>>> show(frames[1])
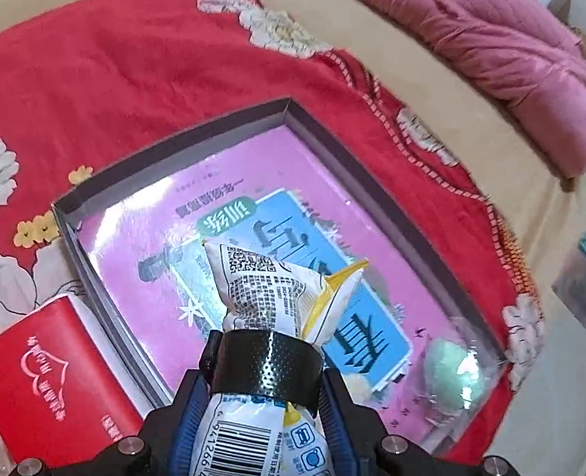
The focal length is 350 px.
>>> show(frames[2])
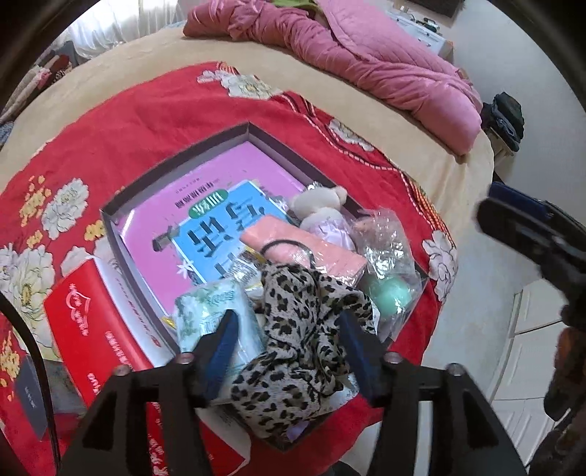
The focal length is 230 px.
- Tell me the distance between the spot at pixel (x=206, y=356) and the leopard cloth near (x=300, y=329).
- 5.3 centimeters
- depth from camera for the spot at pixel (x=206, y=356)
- 8.0 centimeters
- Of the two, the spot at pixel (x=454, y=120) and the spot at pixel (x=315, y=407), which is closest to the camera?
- the spot at pixel (x=315, y=407)
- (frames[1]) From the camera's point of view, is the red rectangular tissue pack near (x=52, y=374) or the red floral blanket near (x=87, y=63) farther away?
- the red floral blanket
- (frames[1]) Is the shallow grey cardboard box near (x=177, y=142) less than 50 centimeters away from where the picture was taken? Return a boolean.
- true
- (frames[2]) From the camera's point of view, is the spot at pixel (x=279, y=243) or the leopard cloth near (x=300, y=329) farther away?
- the spot at pixel (x=279, y=243)
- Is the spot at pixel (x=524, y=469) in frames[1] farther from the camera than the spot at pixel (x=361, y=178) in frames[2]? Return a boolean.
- true
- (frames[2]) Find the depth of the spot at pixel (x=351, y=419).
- 17.3 centimeters
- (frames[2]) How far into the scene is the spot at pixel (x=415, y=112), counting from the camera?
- 40.4 centimeters
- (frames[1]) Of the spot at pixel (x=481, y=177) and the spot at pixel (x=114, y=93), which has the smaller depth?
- the spot at pixel (x=114, y=93)
